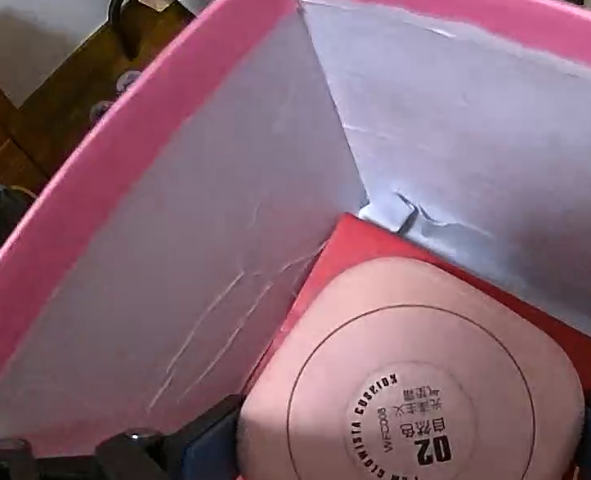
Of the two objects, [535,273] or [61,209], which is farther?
[535,273]

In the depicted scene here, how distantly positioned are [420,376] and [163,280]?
60mm

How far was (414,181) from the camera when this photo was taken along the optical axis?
0.159 metres

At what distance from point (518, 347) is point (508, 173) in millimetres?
42

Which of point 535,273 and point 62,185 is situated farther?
point 535,273

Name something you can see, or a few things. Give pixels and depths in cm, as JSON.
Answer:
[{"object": "pink compact", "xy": [414, 437], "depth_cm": 10.8}, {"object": "pink box", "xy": [581, 20], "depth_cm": 8.9}]

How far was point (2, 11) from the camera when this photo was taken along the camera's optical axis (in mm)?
1187

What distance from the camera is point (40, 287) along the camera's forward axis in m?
0.110

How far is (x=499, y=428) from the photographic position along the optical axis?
106mm

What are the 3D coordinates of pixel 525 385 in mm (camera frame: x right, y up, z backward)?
(43, -28, -109)

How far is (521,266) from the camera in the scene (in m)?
0.153

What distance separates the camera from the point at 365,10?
4.80 inches

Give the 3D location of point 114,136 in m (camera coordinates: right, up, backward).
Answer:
(-0.035, 0.020, -0.112)

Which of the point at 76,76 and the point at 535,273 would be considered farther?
the point at 76,76

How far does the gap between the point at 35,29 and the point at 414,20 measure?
139.5cm

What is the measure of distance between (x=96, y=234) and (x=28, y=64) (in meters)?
1.394

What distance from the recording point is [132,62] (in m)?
1.425

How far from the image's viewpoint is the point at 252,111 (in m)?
0.137
